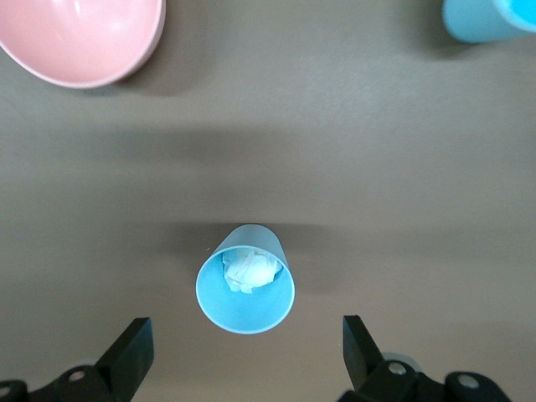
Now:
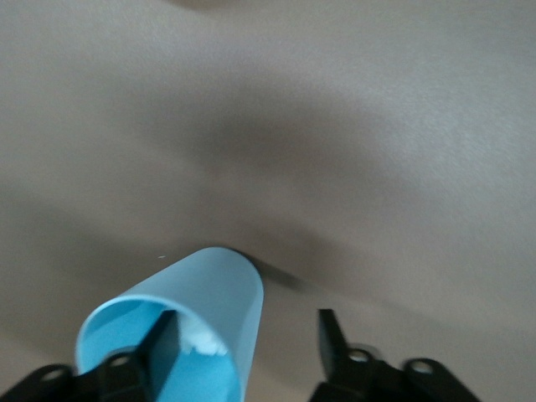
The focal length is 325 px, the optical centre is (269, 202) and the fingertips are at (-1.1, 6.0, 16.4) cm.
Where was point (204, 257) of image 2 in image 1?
[240, 230]
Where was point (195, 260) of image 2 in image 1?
[236, 232]
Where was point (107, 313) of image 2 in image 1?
[205, 269]
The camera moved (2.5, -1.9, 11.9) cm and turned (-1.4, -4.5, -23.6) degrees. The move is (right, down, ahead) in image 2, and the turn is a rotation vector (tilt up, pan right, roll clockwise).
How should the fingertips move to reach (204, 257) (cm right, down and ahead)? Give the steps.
Match in image 1: (240, 230)
Lens distortion: small
Corrected for the turn = (240, 230) rotated by (1.4, 4.5, 23.6) degrees = (258, 213)
Disparity in x = 258 - 204 = 54 px
Pixels from centre = 258 - 269 = -11 px
Depth = (focal length × move right - pixels from centre × move ahead) / disparity = (325 × 2.5 - (-11) × 11.9) / 54 = (812.5 - (-130.9)) / 54 = 943.4 / 54 = 17.5 cm
Right of the camera = (x - centre x) × depth / focal length = (204 - 269) × 17.5 / 325 = -3.5 cm
Down from the camera = (y - centre y) × depth / focal length = (257 - 202) × 17.5 / 325 = 3.0 cm
From the fingertips = (right, down, depth) - fingertips = (-3.5, 3.0, 17.5) - (-1.1, 6.0, 16.4) = (-2.4, -3.0, 1.1) cm
Between the fingers? no
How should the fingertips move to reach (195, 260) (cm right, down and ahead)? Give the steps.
Match in image 1: (236, 232)
Lens distortion: small
Corrected for the turn = (236, 232) rotated by (1.4, 4.5, 23.6) degrees = (253, 214)
Disparity in x = 253 - 195 = 58 px
Pixels from centre = 253 - 269 = -16 px
Depth = (focal length × move right - pixels from centre × move ahead) / disparity = (325 × 2.5 - (-16) × 11.9) / 58 = (812.5 - (-190.4)) / 58 = 1002.9 / 58 = 17.3 cm
Right of the camera = (x - centre x) × depth / focal length = (195 - 269) × 17.3 / 325 = -3.9 cm
Down from the camera = (y - centre y) × depth / focal length = (260 - 202) × 17.3 / 325 = 3.1 cm
From the fingertips = (right, down, depth) - fingertips = (-3.9, 3.1, 17.3) - (-1.1, 6.0, 16.4) = (-2.8, -2.9, 0.9) cm
Between the fingers? no
